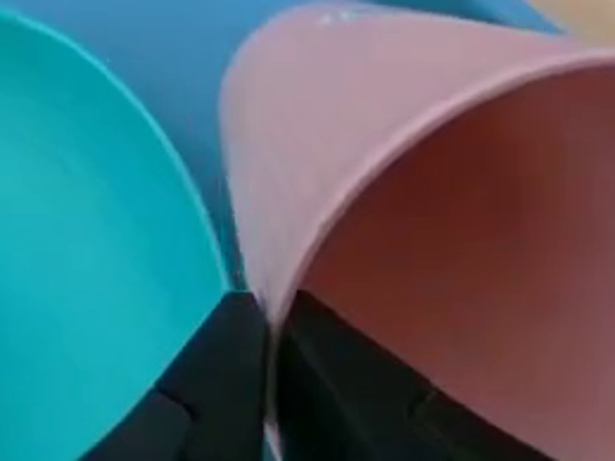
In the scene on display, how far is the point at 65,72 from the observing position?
23.2 cm

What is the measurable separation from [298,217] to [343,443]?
30 millimetres

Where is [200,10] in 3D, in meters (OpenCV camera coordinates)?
(-0.036, -0.073, 0.250)

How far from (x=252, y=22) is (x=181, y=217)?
0.231ft

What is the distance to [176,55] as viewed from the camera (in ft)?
0.815

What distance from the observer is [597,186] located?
138 millimetres

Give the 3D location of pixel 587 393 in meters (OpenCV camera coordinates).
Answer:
(0.043, 0.025, 0.131)

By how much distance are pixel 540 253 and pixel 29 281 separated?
0.162 metres

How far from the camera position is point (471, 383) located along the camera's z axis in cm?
13.8

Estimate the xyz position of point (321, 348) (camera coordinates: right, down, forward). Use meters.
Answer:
(0.001, 0.013, 0.087)

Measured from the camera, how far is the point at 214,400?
72 mm

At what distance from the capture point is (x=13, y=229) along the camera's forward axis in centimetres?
24.4

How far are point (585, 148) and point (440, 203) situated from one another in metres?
0.029

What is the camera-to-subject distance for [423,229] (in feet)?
0.512

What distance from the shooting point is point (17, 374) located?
23.6 centimetres

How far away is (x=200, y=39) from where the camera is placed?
24.8 cm
